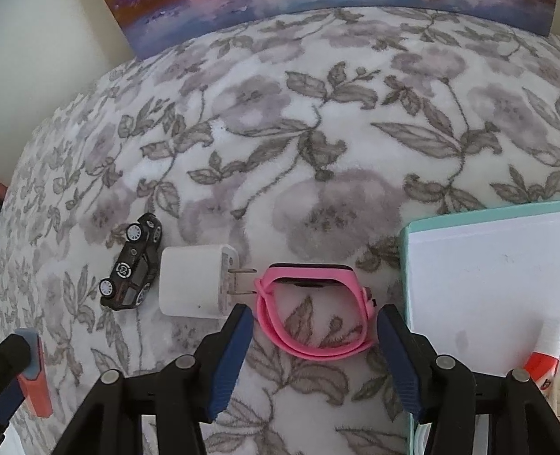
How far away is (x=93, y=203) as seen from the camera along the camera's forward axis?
230 millimetres

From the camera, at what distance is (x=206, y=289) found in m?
0.136

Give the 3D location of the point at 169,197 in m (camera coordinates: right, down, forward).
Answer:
(-0.086, -0.023, 0.196)

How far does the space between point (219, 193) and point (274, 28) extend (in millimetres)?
207

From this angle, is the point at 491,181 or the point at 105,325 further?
the point at 105,325

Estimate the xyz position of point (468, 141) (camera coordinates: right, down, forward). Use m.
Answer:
(0.124, -0.060, 0.143)

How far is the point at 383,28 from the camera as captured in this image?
20.0cm

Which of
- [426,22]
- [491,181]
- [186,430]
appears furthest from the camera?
[426,22]

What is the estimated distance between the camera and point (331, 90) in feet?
0.609

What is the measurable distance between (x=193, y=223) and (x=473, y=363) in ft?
0.638

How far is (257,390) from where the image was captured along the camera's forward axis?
13.5 cm

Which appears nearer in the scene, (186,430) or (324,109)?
(186,430)

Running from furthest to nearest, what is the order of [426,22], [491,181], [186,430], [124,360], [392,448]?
1. [426,22]
2. [124,360]
3. [491,181]
4. [392,448]
5. [186,430]

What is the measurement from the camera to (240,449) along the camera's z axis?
12.5 cm

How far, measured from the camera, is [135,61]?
12.80 inches

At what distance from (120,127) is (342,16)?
10.78 inches

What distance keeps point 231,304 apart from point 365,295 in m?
0.077

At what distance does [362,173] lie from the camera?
6.20 inches

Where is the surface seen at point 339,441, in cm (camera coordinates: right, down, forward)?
(2.9, 11.8, 11.2)

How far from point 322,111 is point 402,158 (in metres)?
0.067

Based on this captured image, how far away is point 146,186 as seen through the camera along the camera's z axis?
20.9 centimetres

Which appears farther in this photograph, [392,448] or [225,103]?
[225,103]

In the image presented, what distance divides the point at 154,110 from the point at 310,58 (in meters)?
0.167
